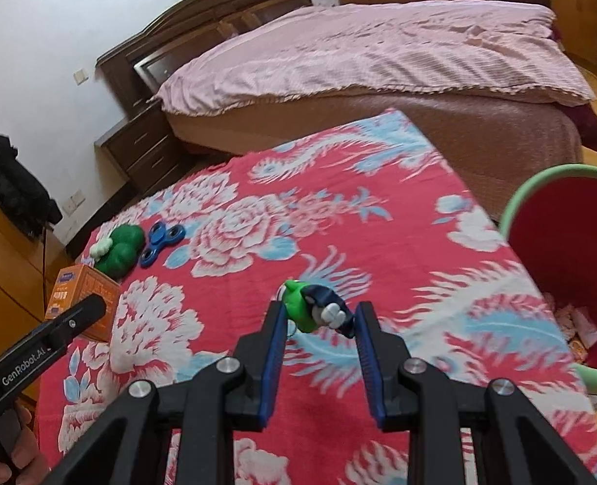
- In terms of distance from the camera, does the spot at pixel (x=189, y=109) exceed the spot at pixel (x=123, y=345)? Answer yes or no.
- Yes
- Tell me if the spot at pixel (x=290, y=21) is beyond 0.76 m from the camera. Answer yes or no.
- Yes
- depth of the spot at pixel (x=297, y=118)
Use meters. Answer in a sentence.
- It's about 0.900 m away.
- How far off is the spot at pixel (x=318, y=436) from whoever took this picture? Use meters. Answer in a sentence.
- It's about 0.154 m away.
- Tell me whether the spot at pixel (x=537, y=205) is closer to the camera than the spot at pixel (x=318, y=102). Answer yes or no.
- Yes
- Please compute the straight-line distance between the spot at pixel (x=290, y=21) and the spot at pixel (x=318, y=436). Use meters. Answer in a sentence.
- It comes to 2.390 m.
